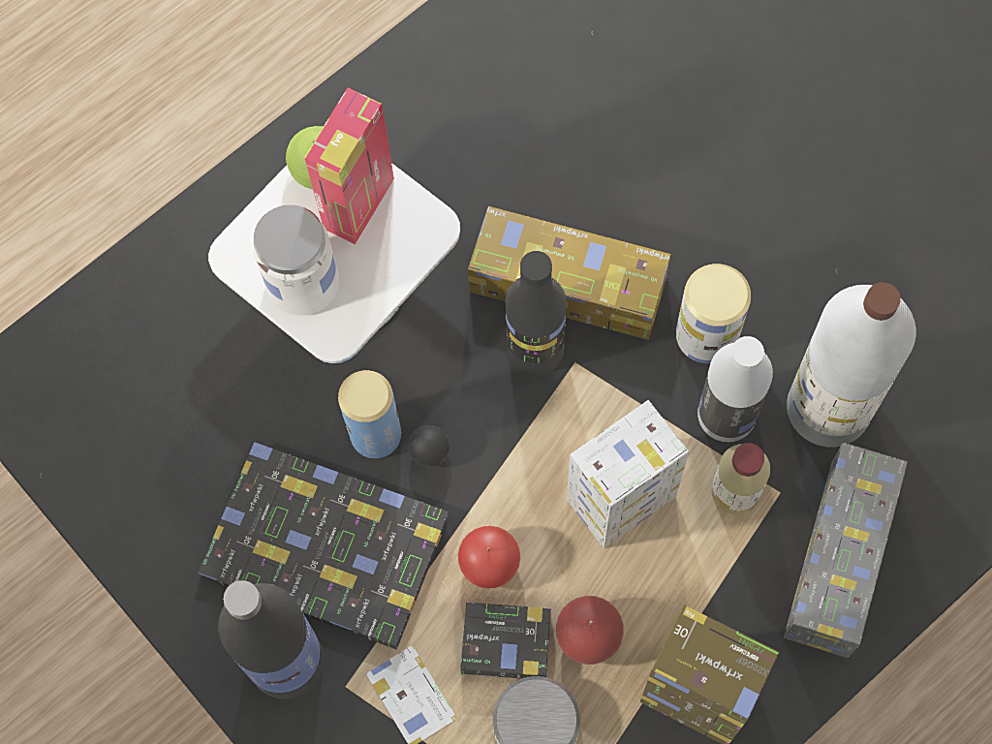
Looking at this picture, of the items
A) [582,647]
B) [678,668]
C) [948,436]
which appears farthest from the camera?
[948,436]

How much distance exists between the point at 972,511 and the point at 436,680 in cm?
57.0

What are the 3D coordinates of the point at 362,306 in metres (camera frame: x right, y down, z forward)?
(-0.133, -0.065, 1.841)

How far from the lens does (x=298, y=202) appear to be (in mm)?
1879

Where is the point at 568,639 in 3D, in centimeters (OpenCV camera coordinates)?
(7.0, 26.0, 178.6)

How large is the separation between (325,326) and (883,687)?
3.746 ft

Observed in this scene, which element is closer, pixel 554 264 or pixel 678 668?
pixel 678 668

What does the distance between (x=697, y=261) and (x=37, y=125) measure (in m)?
1.341

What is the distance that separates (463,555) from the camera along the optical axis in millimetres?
1819

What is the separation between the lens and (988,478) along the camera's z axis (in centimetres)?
188.4

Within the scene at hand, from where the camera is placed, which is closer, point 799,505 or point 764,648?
point 764,648

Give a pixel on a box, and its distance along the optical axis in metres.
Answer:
(505, 640), 1.810 metres

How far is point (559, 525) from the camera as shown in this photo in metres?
1.876

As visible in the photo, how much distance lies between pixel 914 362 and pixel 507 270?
0.437 meters

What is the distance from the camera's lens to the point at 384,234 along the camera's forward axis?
6.121ft

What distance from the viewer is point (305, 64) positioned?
114.80 inches

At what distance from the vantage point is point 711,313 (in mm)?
1818

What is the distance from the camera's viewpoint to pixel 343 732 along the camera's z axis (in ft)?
5.945
